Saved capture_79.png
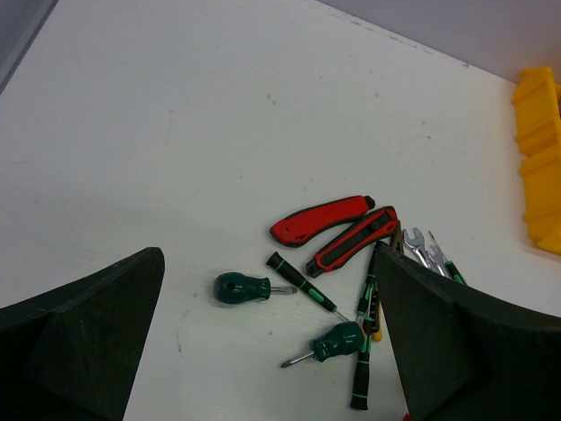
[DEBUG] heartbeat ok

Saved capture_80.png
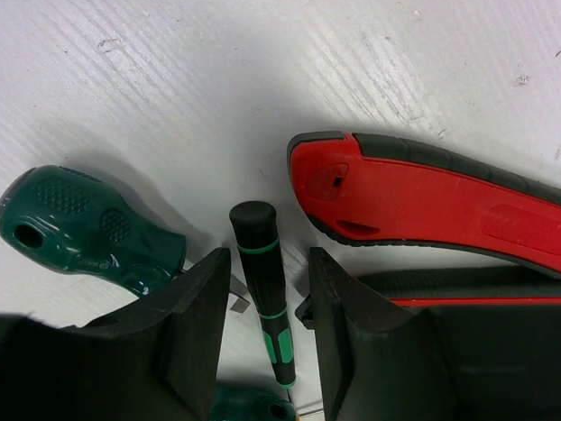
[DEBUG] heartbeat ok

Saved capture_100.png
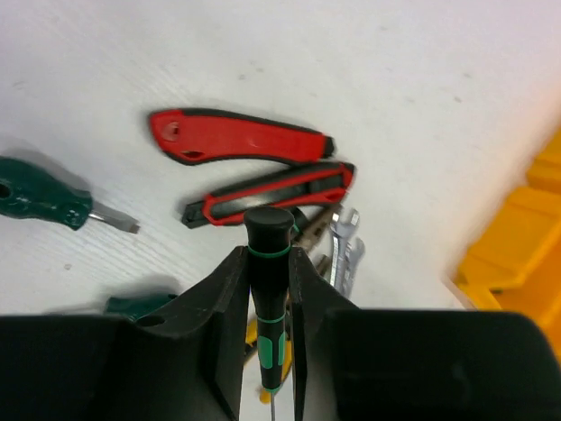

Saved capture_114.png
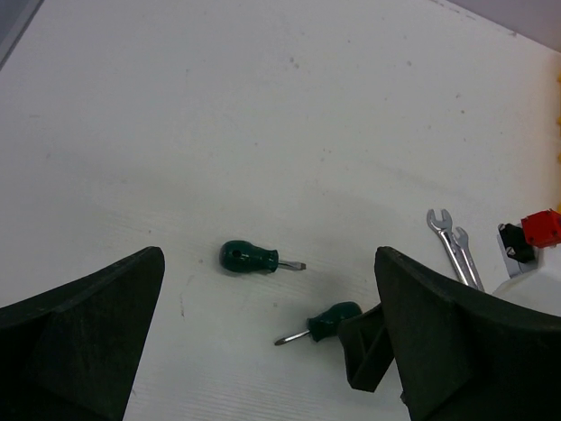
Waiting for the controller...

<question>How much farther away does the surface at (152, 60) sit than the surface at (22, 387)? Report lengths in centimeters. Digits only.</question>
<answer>34.9</answer>
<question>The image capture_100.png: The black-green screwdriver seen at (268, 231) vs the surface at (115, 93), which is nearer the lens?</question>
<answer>black-green screwdriver seen at (268, 231)</answer>
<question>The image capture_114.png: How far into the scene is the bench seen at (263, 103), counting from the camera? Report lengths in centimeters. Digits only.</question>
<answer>43.9</answer>
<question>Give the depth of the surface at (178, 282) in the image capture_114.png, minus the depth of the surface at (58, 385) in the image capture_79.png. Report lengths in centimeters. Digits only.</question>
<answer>27.8</answer>
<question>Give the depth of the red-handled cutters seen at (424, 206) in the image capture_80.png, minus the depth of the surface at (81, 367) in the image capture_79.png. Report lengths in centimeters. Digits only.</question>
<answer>3.2</answer>
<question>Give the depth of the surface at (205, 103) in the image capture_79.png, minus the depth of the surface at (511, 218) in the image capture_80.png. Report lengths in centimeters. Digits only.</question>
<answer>33.7</answer>
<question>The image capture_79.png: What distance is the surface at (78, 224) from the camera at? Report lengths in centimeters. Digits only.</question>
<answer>36.5</answer>
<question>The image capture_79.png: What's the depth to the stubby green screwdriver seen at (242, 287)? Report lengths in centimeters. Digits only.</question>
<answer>36.0</answer>
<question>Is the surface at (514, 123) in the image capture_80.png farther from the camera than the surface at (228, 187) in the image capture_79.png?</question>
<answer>no</answer>
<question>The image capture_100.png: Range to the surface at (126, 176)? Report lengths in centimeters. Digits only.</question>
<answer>24.2</answer>
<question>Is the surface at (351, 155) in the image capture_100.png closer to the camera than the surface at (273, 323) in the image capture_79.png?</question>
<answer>yes</answer>
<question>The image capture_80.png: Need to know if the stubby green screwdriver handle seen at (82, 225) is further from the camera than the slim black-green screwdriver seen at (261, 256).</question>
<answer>no</answer>
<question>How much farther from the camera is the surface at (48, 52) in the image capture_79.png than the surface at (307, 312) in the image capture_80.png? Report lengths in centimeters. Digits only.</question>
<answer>27.2</answer>
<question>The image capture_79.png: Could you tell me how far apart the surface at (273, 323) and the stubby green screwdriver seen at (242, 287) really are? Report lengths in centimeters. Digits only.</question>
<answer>6.2</answer>
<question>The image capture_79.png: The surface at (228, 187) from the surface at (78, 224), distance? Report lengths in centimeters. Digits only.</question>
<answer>16.7</answer>
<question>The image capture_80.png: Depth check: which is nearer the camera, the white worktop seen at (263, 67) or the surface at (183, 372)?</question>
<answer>surface at (183, 372)</answer>
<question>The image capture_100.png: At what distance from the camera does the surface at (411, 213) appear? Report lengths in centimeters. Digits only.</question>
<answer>39.1</answer>
